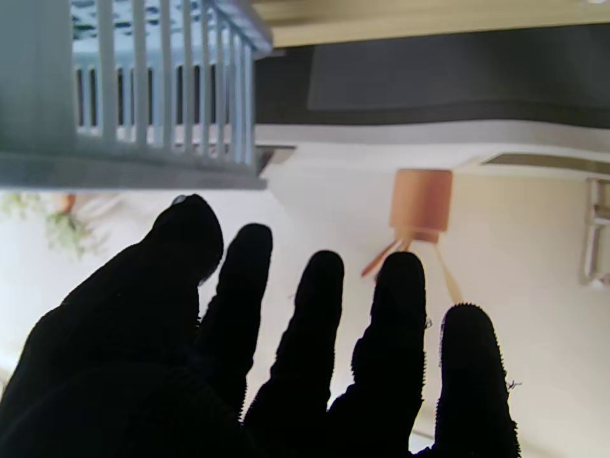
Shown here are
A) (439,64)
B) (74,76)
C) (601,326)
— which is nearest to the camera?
(74,76)

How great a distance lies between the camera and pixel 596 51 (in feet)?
1.226

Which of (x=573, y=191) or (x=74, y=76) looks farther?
(x=573, y=191)

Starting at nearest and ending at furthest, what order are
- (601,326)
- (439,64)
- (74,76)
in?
(74,76), (601,326), (439,64)

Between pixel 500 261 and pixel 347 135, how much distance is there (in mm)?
247

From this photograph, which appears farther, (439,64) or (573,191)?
(439,64)

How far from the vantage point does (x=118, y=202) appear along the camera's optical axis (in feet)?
2.222

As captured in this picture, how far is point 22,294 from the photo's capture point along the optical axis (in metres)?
0.772

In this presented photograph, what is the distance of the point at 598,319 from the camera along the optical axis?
374 mm

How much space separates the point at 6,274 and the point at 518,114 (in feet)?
3.463

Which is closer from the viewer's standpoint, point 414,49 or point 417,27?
point 417,27

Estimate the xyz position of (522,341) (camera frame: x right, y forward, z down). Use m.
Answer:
(0.237, 0.399, 0.124)

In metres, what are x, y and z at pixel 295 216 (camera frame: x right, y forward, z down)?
(-0.016, 0.523, -0.018)

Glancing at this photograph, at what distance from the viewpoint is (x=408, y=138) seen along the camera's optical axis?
462mm

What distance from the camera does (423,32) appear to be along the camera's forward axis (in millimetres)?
402

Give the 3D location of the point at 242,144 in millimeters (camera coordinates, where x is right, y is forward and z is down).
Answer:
(-55, 299, -73)

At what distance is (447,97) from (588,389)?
348 mm

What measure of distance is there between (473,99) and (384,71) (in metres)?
0.113

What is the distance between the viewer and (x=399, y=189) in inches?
18.48

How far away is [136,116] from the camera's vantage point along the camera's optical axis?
173 mm

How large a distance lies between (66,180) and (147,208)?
0.562 m

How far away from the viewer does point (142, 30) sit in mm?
174
